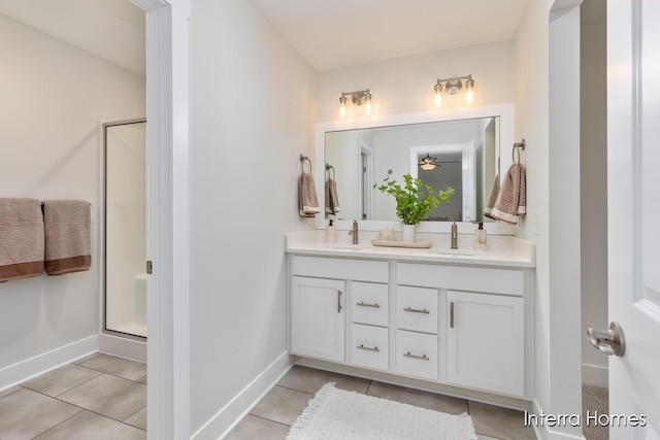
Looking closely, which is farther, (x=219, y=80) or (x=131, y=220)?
(x=131, y=220)

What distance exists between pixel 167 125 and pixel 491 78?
2.26 meters

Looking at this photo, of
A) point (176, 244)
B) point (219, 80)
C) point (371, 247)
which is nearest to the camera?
point (176, 244)

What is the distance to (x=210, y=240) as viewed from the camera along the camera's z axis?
1635 mm

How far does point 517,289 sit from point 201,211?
1771 mm

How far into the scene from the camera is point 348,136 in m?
2.82

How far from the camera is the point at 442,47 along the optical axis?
247 cm

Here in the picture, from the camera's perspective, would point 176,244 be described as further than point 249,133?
No

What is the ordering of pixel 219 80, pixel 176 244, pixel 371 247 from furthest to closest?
1. pixel 371 247
2. pixel 219 80
3. pixel 176 244

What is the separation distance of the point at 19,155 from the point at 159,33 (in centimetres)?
170

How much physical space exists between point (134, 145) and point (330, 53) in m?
1.84

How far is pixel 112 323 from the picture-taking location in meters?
2.71

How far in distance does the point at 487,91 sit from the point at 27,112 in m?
3.36

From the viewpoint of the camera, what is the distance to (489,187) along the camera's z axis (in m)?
2.41

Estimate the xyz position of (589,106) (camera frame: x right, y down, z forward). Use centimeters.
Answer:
(172, -75, 212)

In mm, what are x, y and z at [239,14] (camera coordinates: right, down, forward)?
(-524, -1192, 1857)

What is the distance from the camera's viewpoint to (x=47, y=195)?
2395 millimetres

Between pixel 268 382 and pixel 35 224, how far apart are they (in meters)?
1.97

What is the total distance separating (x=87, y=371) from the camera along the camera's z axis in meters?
2.36

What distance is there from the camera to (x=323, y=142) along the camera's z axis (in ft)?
9.39

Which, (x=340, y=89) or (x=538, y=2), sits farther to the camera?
(x=340, y=89)

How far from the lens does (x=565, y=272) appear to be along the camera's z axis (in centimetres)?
152

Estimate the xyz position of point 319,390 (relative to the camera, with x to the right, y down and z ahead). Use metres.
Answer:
(-0.07, 1.13, 2.12)
